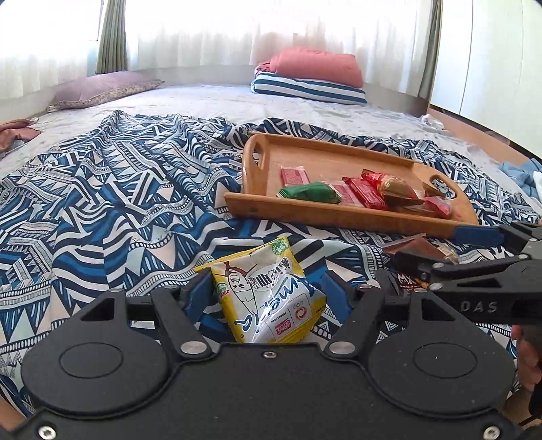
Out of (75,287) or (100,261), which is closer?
(75,287)

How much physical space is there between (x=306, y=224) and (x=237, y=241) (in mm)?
87

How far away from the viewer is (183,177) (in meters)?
0.296

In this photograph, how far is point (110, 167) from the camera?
13.19 inches

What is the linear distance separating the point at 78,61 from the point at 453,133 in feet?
7.466

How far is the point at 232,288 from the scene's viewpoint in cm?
14.0

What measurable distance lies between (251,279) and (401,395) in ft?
0.377

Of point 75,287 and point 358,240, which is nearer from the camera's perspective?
point 75,287

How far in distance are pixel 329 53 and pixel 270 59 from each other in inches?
15.19

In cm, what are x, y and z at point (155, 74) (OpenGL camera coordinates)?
(-78.6, 95.7, -141.5)

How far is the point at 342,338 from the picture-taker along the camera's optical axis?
0.208ft

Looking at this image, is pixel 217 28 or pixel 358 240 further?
pixel 217 28

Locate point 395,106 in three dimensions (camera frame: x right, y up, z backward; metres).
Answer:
(0.922, 0.794, -1.581)

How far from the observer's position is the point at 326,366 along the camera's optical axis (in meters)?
0.053

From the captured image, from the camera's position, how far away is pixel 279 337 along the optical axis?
0.124 m

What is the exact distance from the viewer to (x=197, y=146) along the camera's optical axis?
1.149ft

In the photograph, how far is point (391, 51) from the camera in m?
1.362

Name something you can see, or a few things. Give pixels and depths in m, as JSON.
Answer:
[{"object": "yellow foil snack pouch", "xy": [268, 294], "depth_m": 0.140}]
